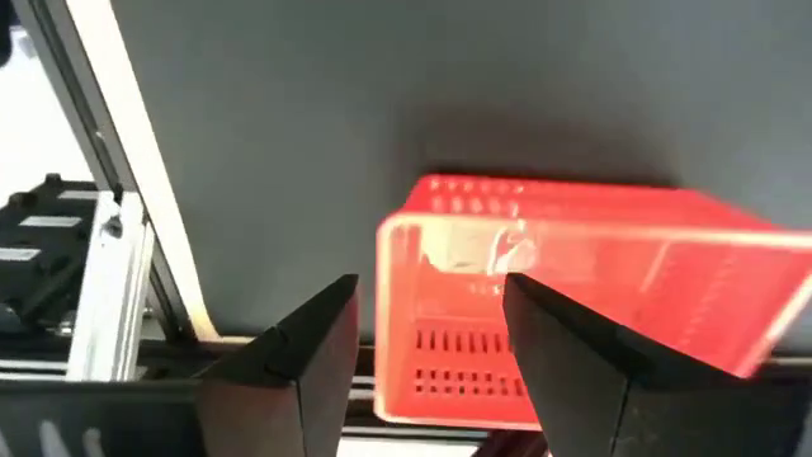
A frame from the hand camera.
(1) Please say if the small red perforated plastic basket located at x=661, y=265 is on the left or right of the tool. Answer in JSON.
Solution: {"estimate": "right"}
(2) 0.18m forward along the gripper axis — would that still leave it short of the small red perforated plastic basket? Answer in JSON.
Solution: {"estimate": false}
